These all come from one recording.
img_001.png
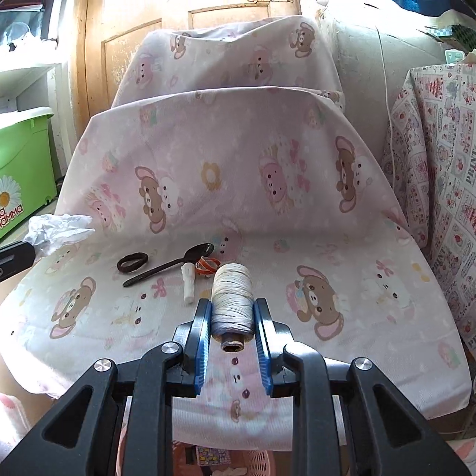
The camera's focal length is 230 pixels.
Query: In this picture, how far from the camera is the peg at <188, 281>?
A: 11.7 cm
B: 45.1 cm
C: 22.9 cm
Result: C
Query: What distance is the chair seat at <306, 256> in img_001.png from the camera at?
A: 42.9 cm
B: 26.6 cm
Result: B
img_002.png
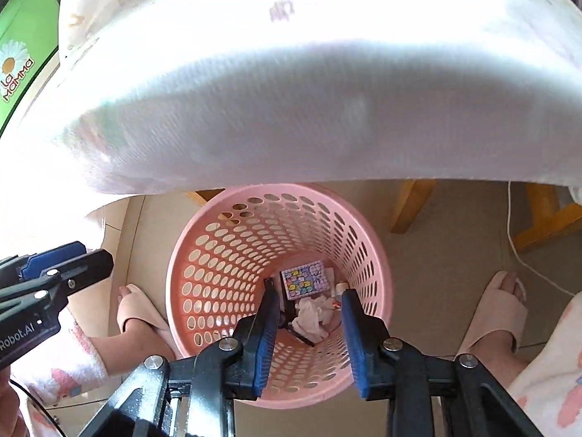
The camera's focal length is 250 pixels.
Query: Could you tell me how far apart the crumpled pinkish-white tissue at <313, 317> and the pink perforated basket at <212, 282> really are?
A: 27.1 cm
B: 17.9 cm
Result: B
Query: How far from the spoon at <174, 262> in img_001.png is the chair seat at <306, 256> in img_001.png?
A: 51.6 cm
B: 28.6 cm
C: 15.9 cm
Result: C
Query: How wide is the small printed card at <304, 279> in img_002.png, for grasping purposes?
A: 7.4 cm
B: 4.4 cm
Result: A
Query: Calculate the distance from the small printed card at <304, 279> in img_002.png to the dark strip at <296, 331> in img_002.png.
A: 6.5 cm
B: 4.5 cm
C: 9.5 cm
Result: C
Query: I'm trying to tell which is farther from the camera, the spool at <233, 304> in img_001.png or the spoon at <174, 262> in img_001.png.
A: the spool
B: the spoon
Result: B
